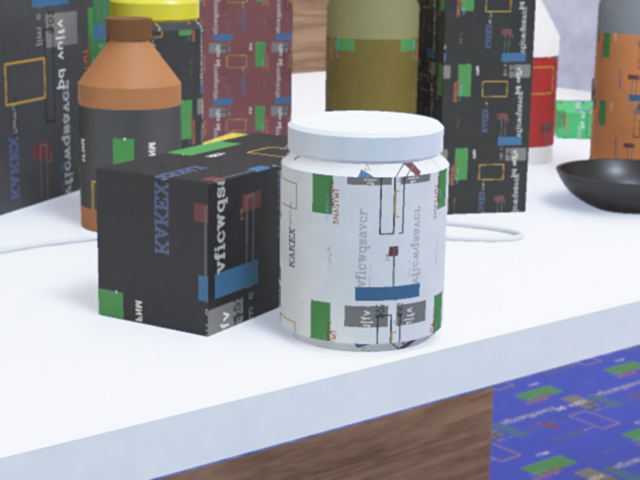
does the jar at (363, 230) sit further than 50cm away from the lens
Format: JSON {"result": true}
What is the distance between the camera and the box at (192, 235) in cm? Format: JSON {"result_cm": 70.2}
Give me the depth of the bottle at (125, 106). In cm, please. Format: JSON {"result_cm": 90.6}
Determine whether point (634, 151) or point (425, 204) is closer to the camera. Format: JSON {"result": "point (425, 204)"}
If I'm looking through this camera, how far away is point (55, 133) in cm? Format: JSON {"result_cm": 102.8}
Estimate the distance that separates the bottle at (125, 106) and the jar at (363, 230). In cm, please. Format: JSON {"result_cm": 28.7}
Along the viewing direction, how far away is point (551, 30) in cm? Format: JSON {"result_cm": 118.9}
